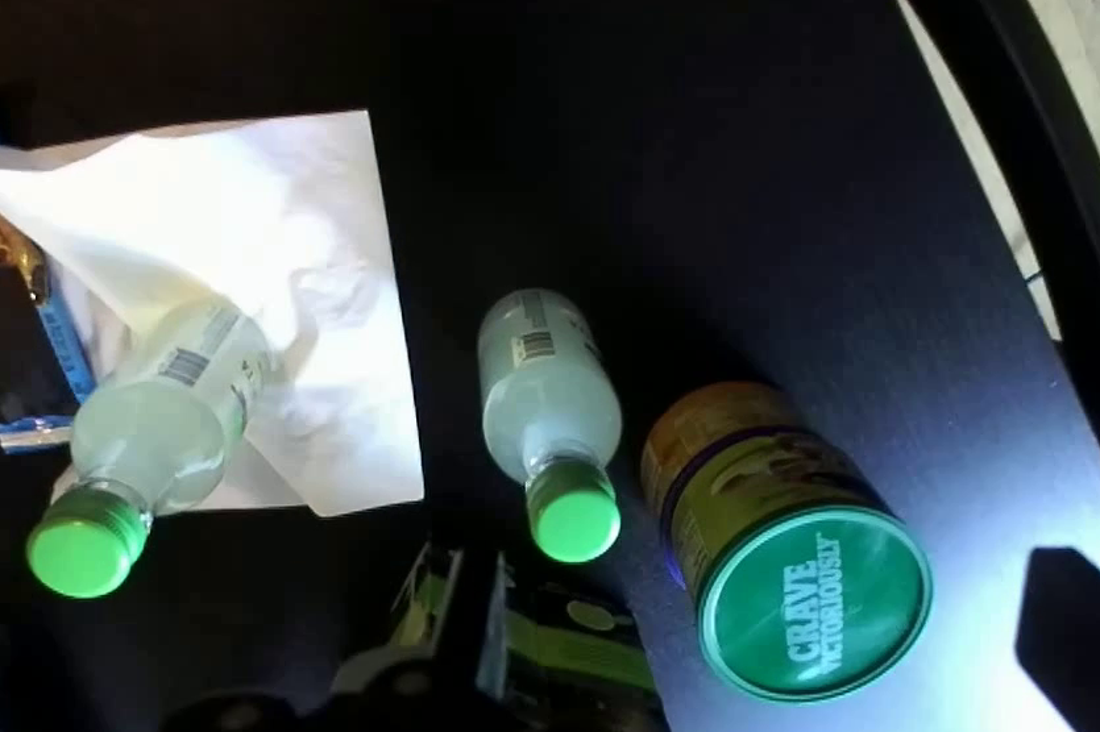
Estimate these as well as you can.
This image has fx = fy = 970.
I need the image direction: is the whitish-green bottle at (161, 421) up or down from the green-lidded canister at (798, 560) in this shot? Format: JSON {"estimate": "up"}
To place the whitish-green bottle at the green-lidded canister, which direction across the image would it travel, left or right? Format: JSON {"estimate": "right"}
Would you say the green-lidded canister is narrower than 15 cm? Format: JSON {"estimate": true}
